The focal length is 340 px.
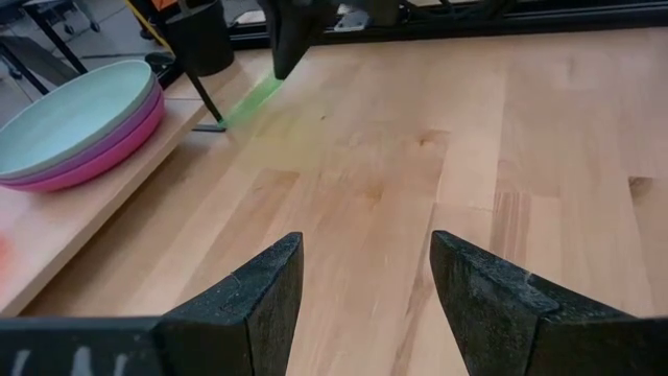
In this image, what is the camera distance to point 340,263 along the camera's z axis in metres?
0.27

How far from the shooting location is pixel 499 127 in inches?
13.15

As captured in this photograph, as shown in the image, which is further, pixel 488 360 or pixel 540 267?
pixel 540 267

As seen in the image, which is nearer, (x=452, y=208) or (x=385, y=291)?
(x=385, y=291)

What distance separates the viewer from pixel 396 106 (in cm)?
39.8

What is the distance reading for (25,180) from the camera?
1.033ft

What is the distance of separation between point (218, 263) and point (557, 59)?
43.3 centimetres

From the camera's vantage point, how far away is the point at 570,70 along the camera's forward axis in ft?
1.22

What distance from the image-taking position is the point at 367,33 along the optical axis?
51.6cm

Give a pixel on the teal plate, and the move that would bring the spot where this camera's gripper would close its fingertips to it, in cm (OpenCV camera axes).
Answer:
(72, 110), offset (-33.9, -12.0, 30.7)

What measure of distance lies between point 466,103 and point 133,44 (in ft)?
14.15

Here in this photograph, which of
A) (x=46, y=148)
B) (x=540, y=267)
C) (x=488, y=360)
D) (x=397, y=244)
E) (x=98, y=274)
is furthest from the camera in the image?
(x=46, y=148)

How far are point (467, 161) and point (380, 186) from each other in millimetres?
83

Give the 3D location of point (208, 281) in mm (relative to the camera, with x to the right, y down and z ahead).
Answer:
(-110, 77, 287)

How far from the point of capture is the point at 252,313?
6.2 cm

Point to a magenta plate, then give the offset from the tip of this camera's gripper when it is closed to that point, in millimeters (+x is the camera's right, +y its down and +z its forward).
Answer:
(102,159), offset (-244, -51, 225)

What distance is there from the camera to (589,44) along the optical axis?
396mm

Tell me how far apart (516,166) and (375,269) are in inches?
6.18

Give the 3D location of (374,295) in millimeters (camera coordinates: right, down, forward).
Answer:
(27, 75, 246)
